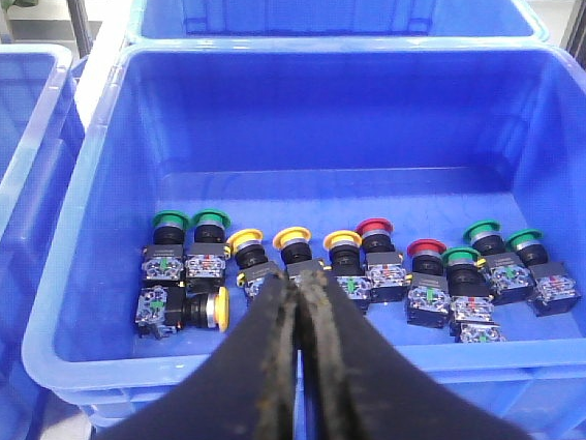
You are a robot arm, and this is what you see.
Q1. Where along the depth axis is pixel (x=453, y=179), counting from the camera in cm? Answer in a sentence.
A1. It's roughly 58.8 centimeters from the lens.

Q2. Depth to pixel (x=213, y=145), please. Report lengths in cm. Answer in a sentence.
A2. I'd estimate 54.9 centimeters.

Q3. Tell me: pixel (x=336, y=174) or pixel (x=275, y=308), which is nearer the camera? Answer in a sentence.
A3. The closer one is pixel (x=275, y=308).

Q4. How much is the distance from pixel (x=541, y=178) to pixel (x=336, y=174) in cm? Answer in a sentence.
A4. I get 21.4 centimeters.

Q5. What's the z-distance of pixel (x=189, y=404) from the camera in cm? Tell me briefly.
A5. Maybe 6.5 centimeters.

